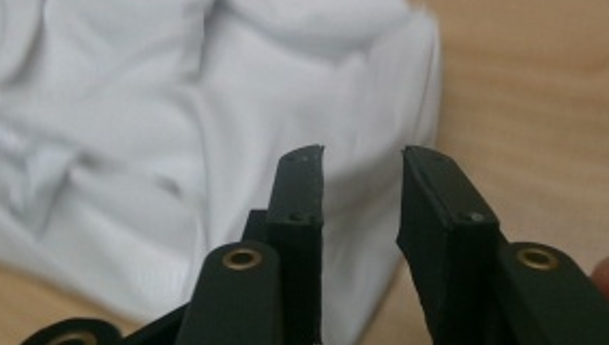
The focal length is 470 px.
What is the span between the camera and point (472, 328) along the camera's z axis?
0.247 ft

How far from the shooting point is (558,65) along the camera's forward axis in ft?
0.595

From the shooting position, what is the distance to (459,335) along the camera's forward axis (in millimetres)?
76

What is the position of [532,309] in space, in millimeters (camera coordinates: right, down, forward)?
(29, 17, 58)

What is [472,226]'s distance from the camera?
7.0 cm

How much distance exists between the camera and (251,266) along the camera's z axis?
0.069m

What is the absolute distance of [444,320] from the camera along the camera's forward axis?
2.96 inches

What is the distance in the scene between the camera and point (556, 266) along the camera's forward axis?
66mm

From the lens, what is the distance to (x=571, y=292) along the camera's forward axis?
60mm

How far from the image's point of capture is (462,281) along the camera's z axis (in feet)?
0.239

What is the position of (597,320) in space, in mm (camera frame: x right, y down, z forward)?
(36, 18, 56)
